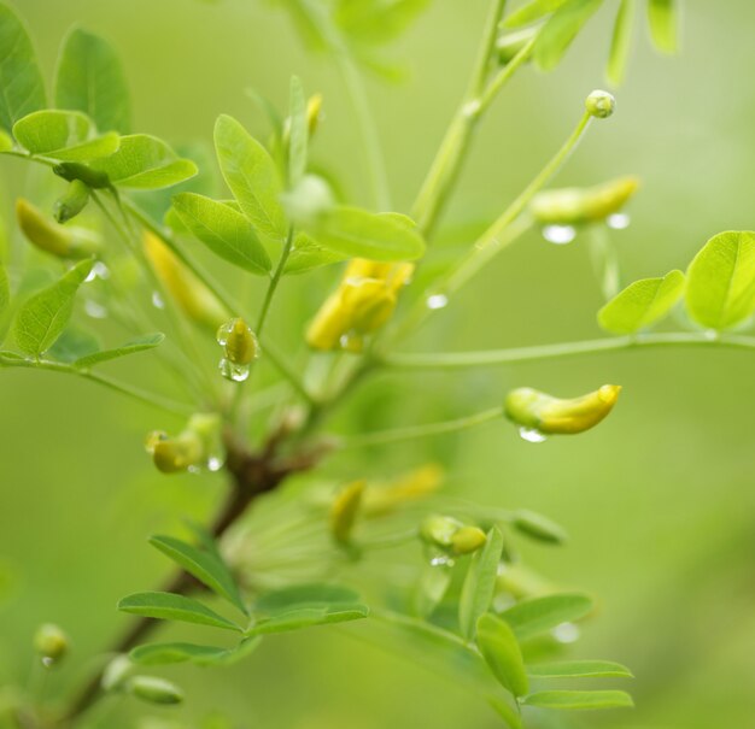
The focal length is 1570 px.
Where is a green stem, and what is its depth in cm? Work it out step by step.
Location: (421, 430)
Edge pixels: (340, 446), (502, 415)
Apparent span = √((502 - 340)² + (446 - 415)²) = 165 px
True span ≈ 2.7 cm
Distance from the camera = focal length × true span / apparent span = 1570 × 2.7 / 165 = 25.7 cm
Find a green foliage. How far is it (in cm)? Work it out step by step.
Location: (175, 610)
Edge pixels: (122, 599), (241, 629)
Apparent span = √((241 - 122)² + (629 - 599)²) = 123 px
True span ≈ 1.6 cm
Distance from the camera = focal length × true span / apparent span = 1570 × 1.6 / 123 = 20.4 cm
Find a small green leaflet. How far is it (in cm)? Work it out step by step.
Location: (192, 653)
Edge pixels: (129, 656), (258, 645)
Apparent span = √((258 - 129)² + (656 - 645)²) = 129 px
True span ≈ 1.7 cm
Distance from the camera = focal length × true span / apparent span = 1570 × 1.7 / 129 = 20.7 cm
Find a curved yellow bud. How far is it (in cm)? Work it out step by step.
Location: (560, 410)
Edge pixels: (505, 412), (613, 406)
Apparent span = √((613 - 505)² + (412 - 406)²) = 108 px
True span ≈ 1.5 cm
Distance from the camera = focal length × true span / apparent span = 1570 × 1.5 / 108 = 21.8 cm
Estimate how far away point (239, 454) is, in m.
0.251
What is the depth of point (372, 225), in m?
0.182
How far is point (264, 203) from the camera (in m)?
0.197
